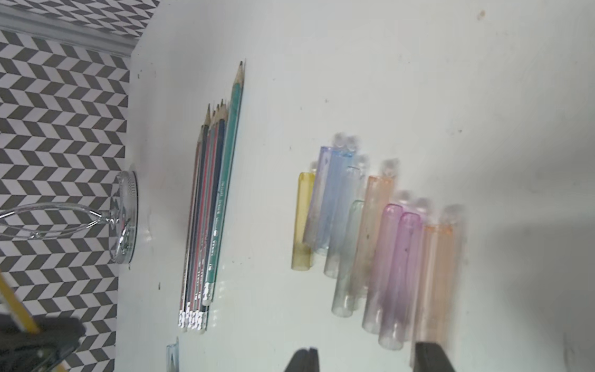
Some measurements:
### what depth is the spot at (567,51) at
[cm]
8.8 centimeters from the camera.

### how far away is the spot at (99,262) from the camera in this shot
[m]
Approximately 0.742 meters.

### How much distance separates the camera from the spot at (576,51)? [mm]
About 86 millimeters from the camera.

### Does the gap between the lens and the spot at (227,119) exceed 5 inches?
Yes.

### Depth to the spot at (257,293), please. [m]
Roughly 0.240 meters.

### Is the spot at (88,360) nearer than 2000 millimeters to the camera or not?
Yes.

